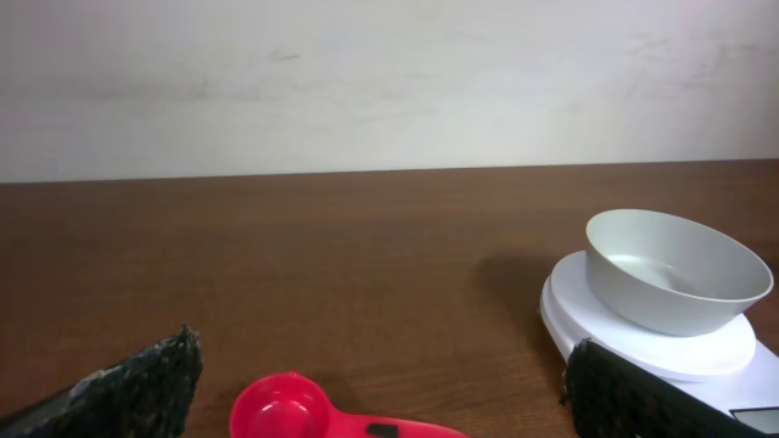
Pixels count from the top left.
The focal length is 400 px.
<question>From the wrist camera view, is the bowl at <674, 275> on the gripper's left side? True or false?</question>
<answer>False</answer>
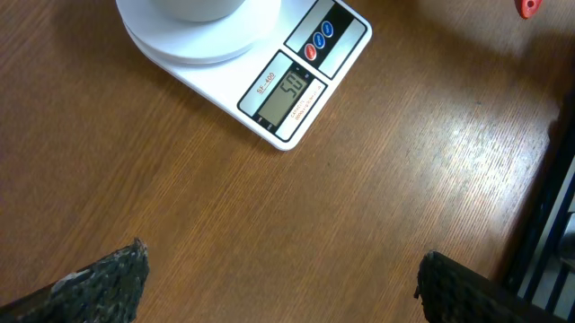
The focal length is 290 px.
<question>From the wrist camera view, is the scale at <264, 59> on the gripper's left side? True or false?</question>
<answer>True</answer>
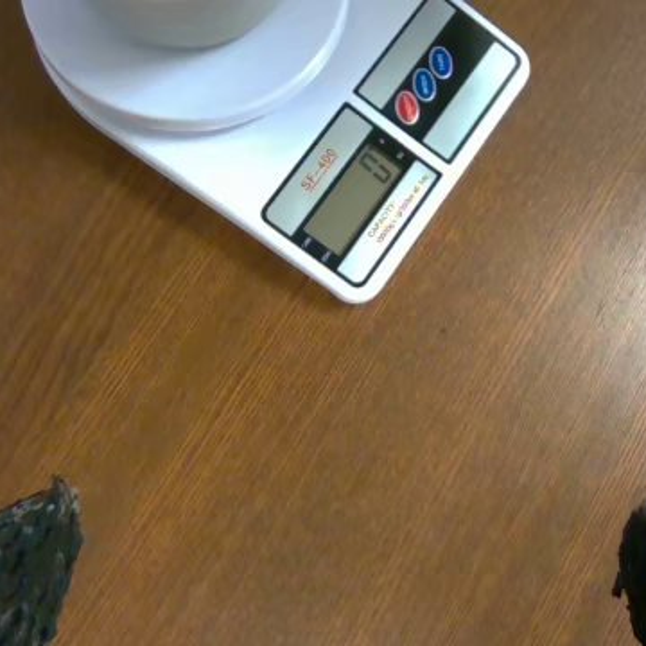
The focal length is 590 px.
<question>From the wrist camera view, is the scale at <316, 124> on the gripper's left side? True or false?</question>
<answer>True</answer>
